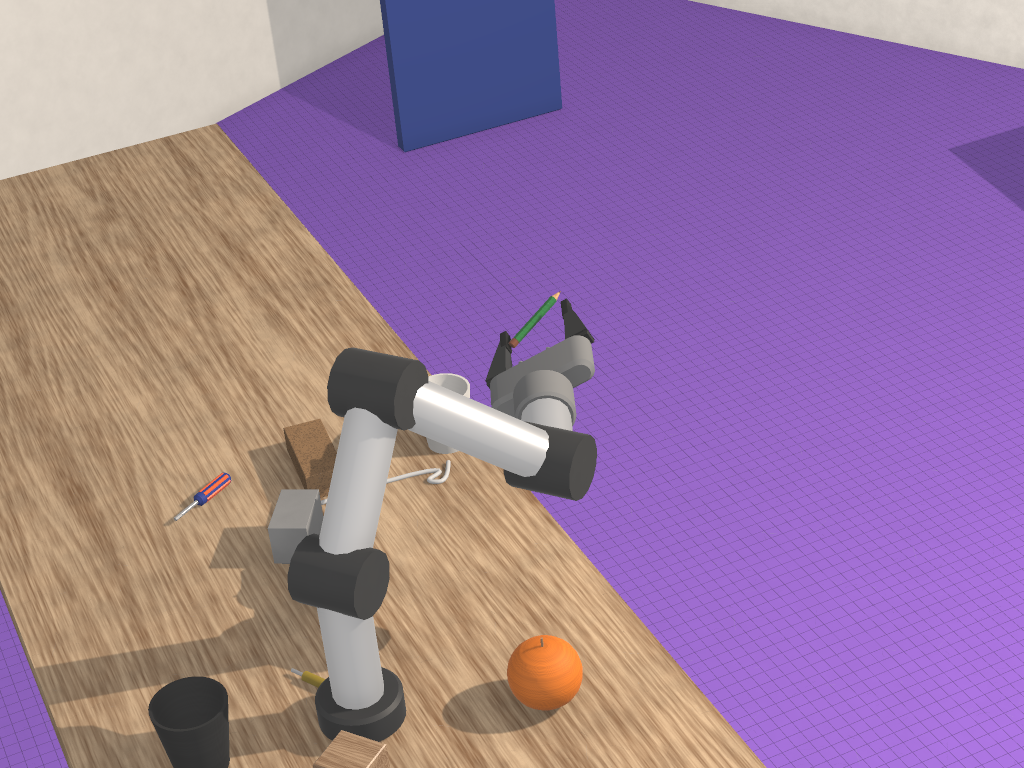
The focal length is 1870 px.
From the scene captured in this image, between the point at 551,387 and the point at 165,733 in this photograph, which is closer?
the point at 165,733

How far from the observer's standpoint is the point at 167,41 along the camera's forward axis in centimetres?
488.2

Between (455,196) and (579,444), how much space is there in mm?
2847

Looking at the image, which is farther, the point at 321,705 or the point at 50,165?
the point at 50,165

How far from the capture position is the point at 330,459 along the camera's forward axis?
7.145 feet

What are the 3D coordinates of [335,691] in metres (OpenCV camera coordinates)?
(-0.171, 0.299, 1.813)

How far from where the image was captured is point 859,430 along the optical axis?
3638 mm

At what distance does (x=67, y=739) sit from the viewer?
186.3cm

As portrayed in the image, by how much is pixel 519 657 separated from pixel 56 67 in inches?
126.06

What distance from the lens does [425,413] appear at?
1.760m

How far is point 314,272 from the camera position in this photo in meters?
2.629

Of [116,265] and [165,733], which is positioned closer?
[165,733]

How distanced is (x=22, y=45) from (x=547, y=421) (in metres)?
3.041

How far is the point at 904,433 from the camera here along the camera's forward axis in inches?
142.40

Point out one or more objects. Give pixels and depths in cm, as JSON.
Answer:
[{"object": "plug", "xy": [309, 677], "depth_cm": 189.7}, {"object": "pencil", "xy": [534, 320], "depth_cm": 205.5}]

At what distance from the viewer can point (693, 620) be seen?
3205mm

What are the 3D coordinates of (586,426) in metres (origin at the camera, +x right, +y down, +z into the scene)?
(0.149, 0.085, 3.726)

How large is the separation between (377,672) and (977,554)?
69.35 inches
